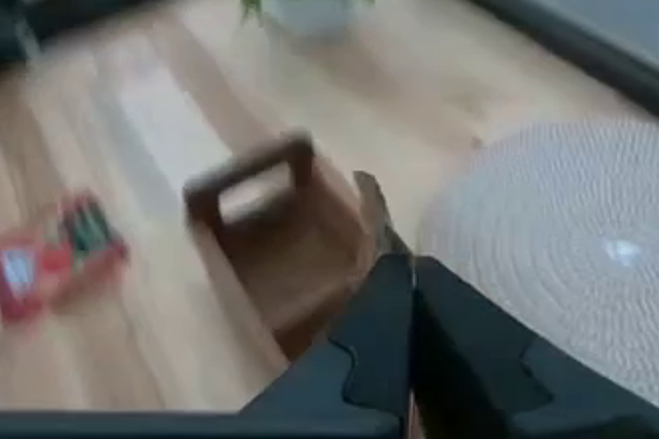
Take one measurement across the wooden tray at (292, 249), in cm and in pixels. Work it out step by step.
Real span ≈ 7.6 cm
Edge pixels: (223, 287), (345, 188)
Span in pixels = √((345 − 223)² + (287 − 188)²) = 157 px
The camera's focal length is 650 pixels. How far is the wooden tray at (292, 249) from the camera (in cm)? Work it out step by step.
Distance = focal length × real span / span in pixels = 650 × 7.6 / 157 = 31.5 cm
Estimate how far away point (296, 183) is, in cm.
34.1
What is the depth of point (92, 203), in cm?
40.1
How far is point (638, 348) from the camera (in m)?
0.285
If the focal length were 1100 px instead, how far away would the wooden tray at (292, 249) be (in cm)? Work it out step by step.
Distance = focal length × real span / span in pixels = 1100 × 7.6 / 157 = 53.2 cm
